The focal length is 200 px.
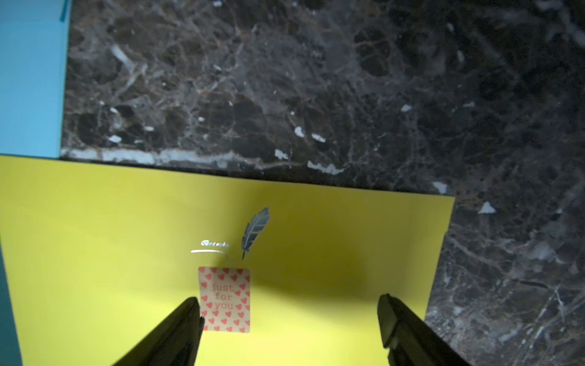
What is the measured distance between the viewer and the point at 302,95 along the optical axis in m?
0.093

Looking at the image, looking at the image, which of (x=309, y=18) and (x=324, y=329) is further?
(x=324, y=329)

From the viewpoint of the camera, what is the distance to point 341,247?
0.108 metres

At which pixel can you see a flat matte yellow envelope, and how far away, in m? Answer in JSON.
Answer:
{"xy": [94, 253], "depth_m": 0.105}

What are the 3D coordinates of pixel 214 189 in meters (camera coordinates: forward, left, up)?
(0.101, 0.037, -0.001)

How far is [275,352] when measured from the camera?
0.120 meters

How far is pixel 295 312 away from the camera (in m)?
0.115

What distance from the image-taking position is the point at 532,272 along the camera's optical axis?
0.374ft

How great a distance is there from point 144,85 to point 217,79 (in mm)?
32

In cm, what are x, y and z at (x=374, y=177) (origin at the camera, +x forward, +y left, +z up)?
(10.2, -4.2, 0.5)

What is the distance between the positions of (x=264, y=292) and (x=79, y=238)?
9.8 centimetres

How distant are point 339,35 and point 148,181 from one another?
10.8 cm

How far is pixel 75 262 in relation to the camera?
10.6 centimetres

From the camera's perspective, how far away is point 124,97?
0.301ft

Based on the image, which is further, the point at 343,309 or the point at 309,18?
the point at 343,309

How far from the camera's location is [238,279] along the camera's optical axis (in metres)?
0.110

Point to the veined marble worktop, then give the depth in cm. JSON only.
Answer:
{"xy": [285, 79], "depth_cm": 9.2}

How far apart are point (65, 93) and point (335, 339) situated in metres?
0.177
